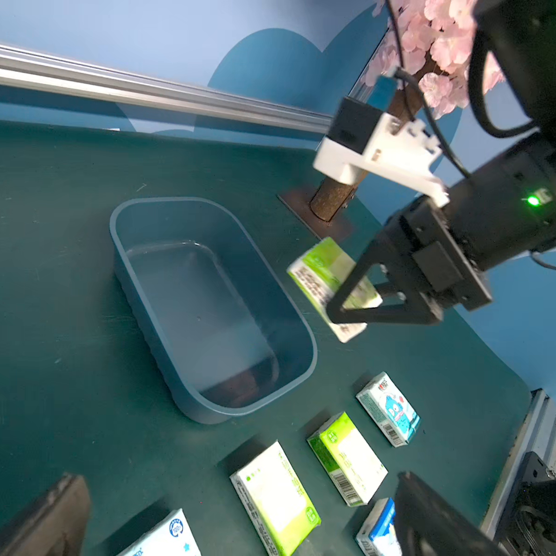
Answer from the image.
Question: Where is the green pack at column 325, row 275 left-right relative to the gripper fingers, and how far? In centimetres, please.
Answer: Right 6.3 centimeters.

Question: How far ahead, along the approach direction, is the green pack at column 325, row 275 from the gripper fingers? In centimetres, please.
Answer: 15.3 centimeters.

